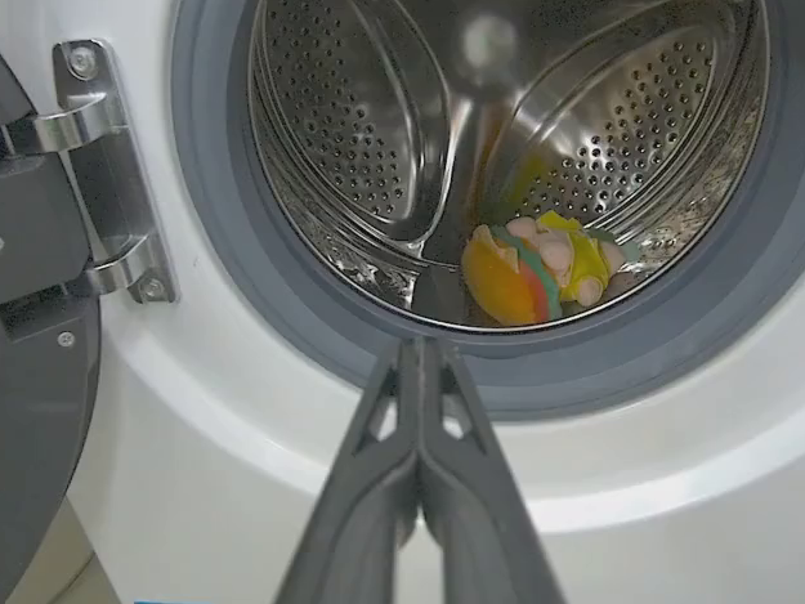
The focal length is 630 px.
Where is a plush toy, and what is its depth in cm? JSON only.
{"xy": [537, 263], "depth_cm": 63.6}
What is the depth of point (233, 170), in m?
0.33
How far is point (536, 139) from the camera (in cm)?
70.7
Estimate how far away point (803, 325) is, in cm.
35.1
